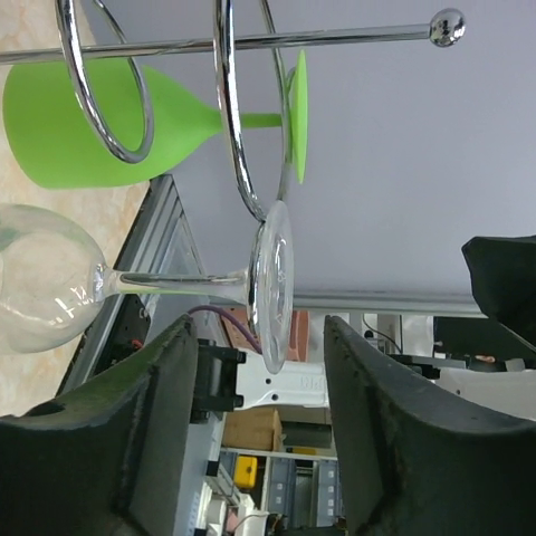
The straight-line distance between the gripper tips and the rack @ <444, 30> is 132 mm.
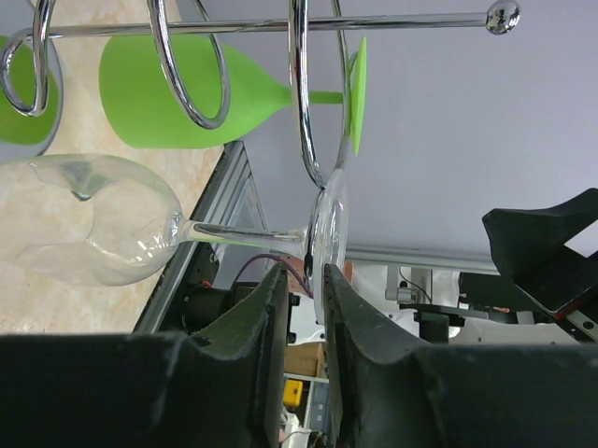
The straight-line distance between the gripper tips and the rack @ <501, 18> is 133 mm.
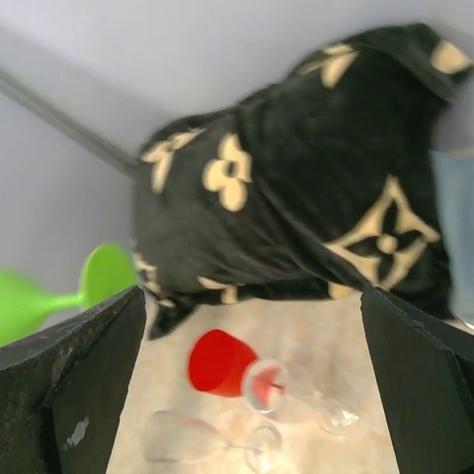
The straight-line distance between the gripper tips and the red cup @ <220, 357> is 376 mm.
